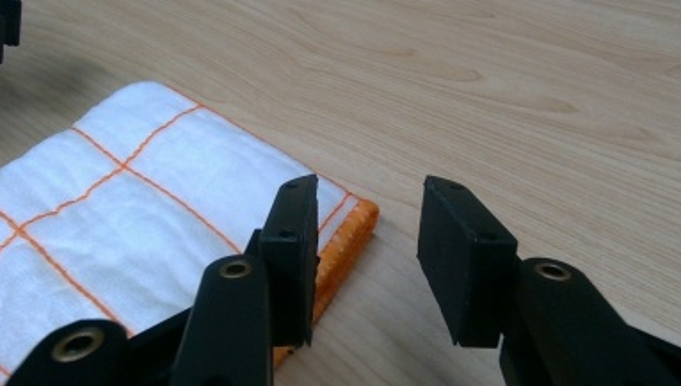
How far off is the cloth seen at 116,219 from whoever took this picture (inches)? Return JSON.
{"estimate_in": 5.5}

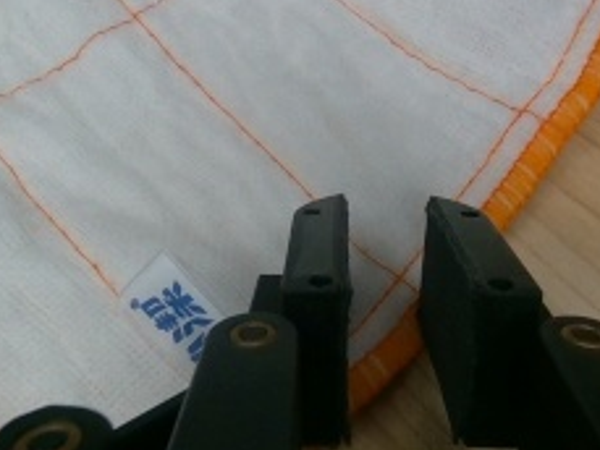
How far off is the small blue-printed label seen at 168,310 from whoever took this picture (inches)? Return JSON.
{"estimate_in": 3.8}

